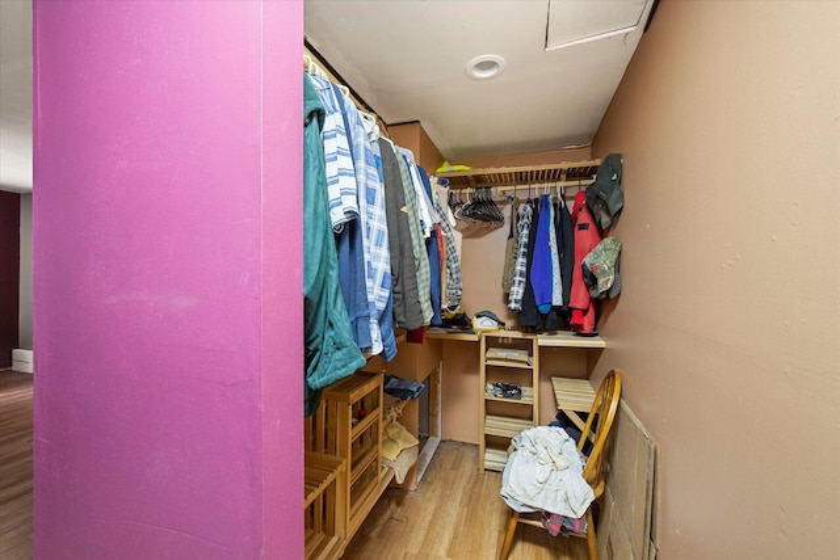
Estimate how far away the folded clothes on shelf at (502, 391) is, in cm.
228.9
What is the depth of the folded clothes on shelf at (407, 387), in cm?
188.7
